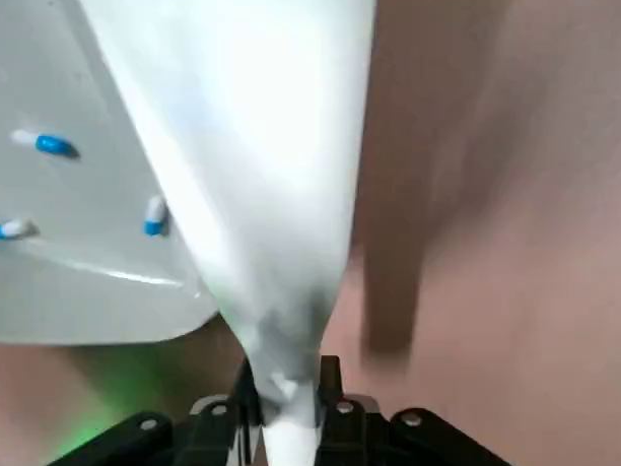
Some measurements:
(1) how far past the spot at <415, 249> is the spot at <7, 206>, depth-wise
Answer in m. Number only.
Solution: 0.029
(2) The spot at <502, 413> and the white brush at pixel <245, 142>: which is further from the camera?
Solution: spot at <502, 413>
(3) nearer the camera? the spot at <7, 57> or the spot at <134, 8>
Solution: spot at <134, 8>
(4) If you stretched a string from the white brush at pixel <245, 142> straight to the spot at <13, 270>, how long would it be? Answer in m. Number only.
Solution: 0.208
